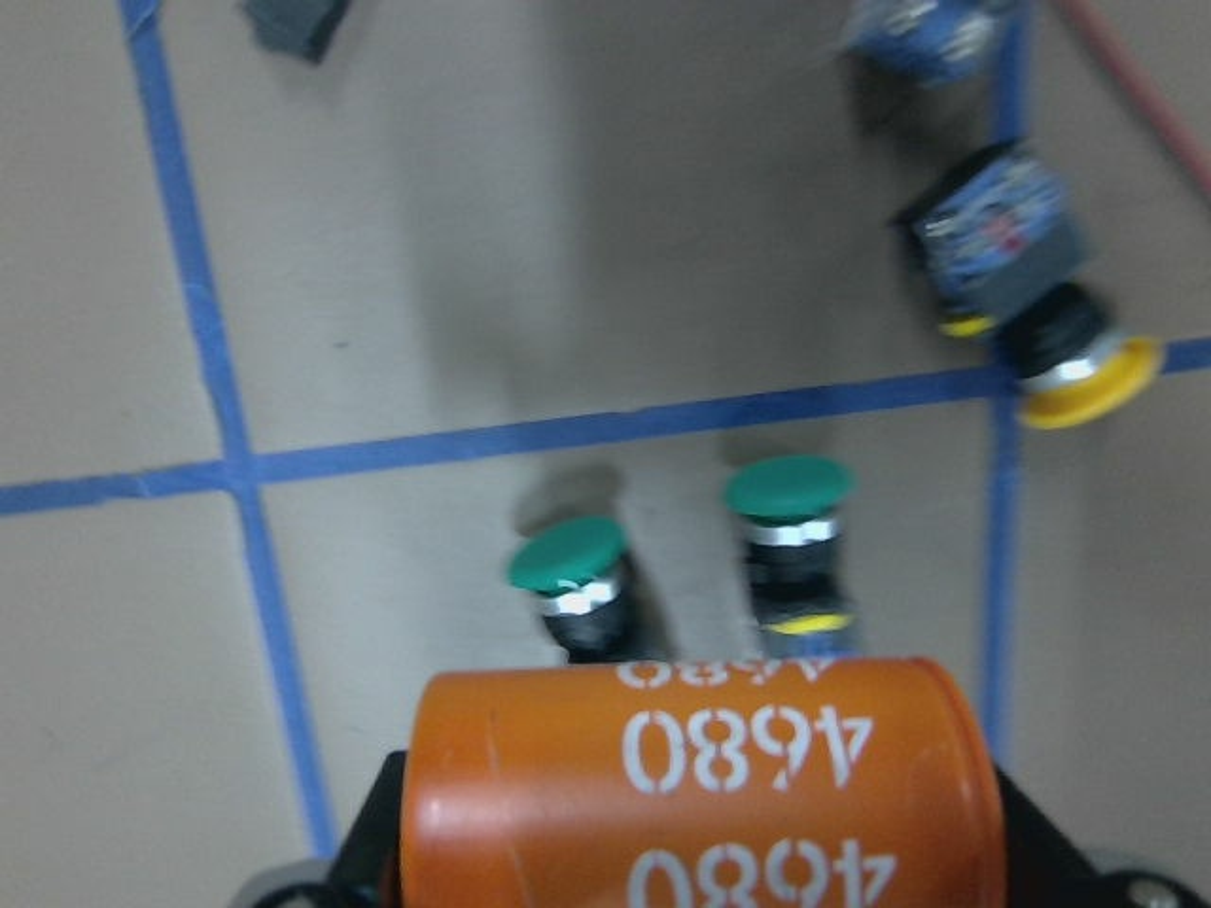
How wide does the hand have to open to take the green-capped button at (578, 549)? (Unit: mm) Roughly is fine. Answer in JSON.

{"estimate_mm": 36}

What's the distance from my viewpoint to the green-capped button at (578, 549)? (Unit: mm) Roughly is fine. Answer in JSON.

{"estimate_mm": 260}

